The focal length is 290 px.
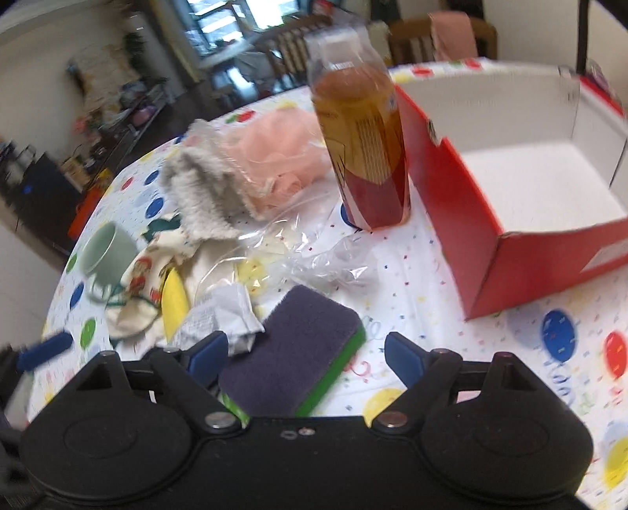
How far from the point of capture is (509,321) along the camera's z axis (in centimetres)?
19.5

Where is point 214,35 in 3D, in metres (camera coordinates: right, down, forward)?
(-1.477, -3.639, 3.348)

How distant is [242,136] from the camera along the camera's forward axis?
0.292 metres

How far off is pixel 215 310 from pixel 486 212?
199 mm

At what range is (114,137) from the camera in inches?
93.81

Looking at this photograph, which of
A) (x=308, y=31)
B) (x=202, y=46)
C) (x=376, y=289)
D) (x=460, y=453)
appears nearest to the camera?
(x=460, y=453)

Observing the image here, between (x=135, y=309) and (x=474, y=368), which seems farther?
(x=135, y=309)

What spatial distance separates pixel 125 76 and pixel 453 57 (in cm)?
393.0

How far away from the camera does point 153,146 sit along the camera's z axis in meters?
2.729

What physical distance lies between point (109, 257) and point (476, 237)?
376mm

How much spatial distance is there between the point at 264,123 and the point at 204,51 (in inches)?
195.58

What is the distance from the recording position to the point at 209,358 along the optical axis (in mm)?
114

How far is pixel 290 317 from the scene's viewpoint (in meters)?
0.226

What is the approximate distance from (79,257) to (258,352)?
0.522 m

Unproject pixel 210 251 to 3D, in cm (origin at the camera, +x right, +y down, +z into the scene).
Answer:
(-11.0, -1.7, 31.7)

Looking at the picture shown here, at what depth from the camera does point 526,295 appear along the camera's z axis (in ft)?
0.597

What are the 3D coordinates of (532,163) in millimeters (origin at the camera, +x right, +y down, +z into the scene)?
(278, -128, 268)

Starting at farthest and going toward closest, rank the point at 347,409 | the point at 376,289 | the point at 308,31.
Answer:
the point at 308,31 → the point at 376,289 → the point at 347,409

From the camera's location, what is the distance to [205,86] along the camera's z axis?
3.476 metres

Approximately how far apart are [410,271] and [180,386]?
8.78 inches

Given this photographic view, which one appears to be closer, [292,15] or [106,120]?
[106,120]

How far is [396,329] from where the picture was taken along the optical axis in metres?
0.226
